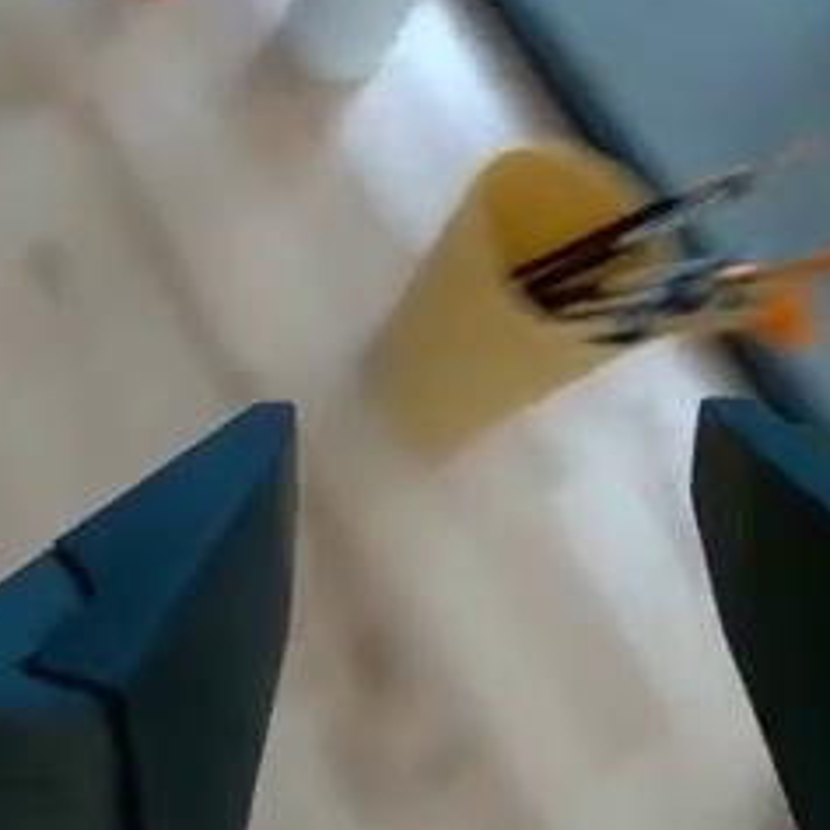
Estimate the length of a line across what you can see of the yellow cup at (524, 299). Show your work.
Real span ~ 12.3 cm
Edge pixels: (432, 445), (611, 165)
Span in pixels = sqrt((611 - 432)**2 + (445 - 165)**2) = 332 px
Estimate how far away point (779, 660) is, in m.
0.089
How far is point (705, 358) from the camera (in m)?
0.532
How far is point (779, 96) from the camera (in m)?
2.269
